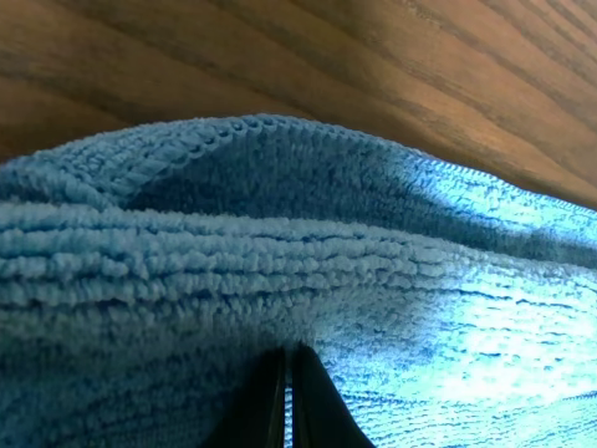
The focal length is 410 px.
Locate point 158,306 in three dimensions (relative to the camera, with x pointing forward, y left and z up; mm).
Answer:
(68, 24, -14)

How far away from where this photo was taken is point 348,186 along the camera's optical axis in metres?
0.105

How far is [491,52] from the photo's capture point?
0.127 m

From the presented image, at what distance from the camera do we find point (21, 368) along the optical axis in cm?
6.1

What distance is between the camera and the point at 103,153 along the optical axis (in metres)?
0.071

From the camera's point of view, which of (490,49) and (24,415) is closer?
(24,415)

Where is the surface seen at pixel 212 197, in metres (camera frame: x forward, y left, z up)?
(0.085, 0.018, 0.006)

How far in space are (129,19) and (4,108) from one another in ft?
0.087

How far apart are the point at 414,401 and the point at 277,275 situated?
0.237 feet

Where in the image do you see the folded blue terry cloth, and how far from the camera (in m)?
[259, 274], 0.079 m

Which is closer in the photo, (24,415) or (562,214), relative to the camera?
(24,415)

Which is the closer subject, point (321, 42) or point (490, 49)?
point (321, 42)

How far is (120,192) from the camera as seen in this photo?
0.238 feet

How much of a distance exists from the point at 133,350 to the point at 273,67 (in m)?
0.064

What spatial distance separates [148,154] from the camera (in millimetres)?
74

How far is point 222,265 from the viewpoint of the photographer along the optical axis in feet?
0.245

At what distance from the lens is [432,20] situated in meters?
0.111
